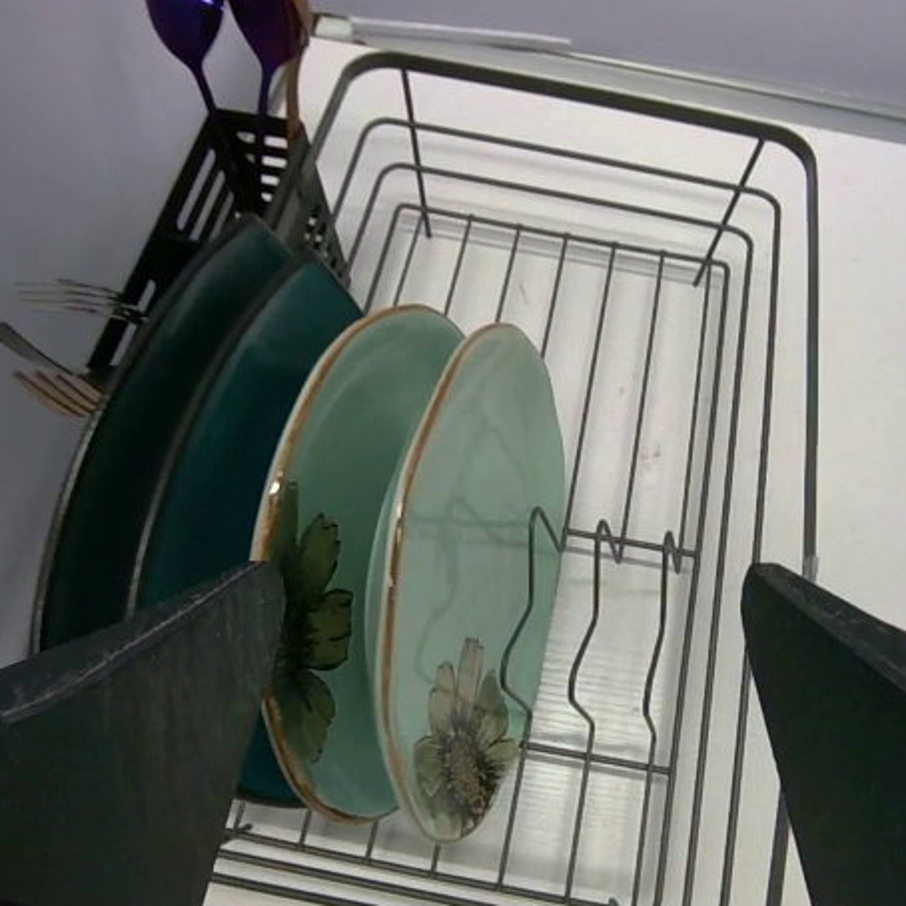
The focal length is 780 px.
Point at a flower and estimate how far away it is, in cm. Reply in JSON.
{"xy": [320, 615], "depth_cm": 25.3}
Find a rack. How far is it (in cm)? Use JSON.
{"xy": [639, 266], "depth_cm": 50.1}
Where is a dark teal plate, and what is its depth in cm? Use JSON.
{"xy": [204, 501], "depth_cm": 22.6}
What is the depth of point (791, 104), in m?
0.571
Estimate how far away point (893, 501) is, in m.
0.447
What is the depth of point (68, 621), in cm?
20.6
